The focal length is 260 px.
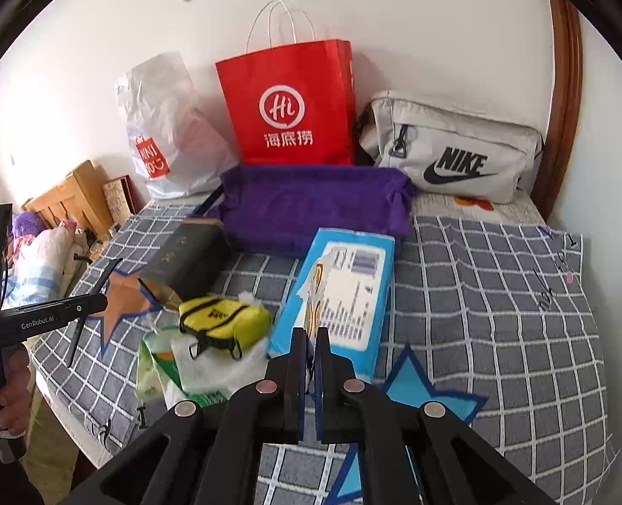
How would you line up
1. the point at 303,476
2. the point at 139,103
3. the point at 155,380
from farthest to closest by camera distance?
the point at 139,103 > the point at 155,380 > the point at 303,476

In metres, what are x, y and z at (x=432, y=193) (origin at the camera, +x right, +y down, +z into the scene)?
(0.229, -0.115, 0.444)

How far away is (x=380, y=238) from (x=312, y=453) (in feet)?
0.754

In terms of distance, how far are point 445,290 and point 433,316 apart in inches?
1.67

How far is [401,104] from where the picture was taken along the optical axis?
1.235 ft

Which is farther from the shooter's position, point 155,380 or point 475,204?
point 475,204

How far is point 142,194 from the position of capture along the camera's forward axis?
803 mm

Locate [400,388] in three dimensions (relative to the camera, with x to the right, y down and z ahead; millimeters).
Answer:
(85, 127, 211)

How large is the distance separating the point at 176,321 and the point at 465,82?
0.684m

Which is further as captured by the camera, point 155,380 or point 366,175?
point 366,175

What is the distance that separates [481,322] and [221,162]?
0.543 m

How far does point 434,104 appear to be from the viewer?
1.163 ft

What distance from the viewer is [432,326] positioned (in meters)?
0.254

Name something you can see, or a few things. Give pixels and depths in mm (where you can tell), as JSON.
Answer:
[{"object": "grey waist bag", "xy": [452, 151], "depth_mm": 374}, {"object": "thin sachet", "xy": [315, 294]}, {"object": "tissue pack", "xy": [342, 294], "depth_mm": 232}, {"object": "blue star", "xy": [422, 395], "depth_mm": 200}]

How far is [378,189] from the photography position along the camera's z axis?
1.457 ft

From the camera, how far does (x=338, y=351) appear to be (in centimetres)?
19.5

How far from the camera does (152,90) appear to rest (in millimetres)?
346

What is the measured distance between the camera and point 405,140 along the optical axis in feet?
1.332
